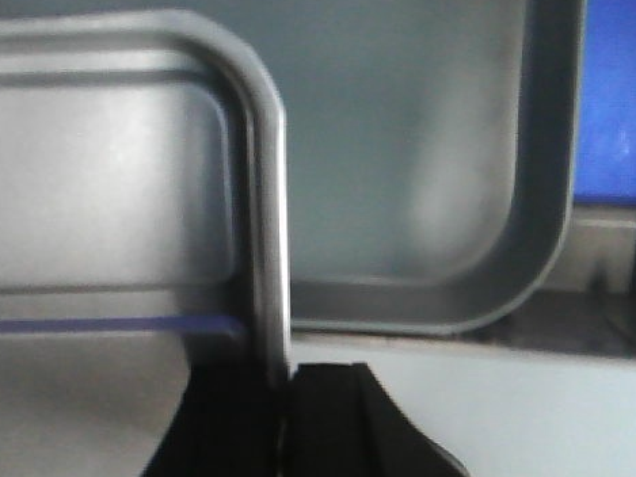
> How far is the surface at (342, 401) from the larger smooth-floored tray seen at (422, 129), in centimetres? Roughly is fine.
13
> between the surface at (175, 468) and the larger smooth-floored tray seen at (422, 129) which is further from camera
larger smooth-floored tray seen at (422, 129)
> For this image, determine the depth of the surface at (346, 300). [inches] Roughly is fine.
8
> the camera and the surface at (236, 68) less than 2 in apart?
No.
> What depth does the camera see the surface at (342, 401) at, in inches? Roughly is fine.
4
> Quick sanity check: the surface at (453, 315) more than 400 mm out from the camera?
No.
